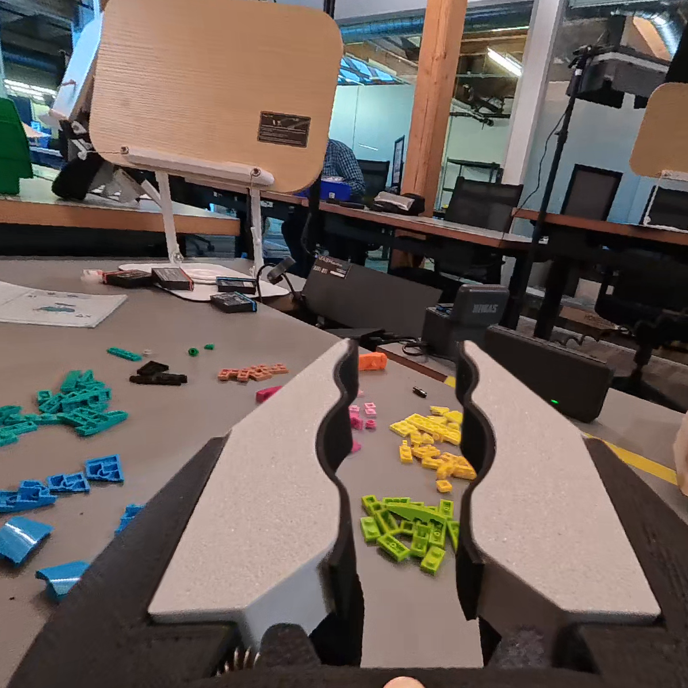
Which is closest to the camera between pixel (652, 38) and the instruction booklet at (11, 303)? instruction booklet at (11, 303)
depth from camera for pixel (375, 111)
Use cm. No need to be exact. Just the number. 500
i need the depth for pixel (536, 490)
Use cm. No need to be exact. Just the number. 8
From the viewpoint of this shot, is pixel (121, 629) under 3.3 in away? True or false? true
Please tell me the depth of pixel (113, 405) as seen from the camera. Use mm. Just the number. 355
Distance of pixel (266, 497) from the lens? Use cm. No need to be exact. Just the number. 8
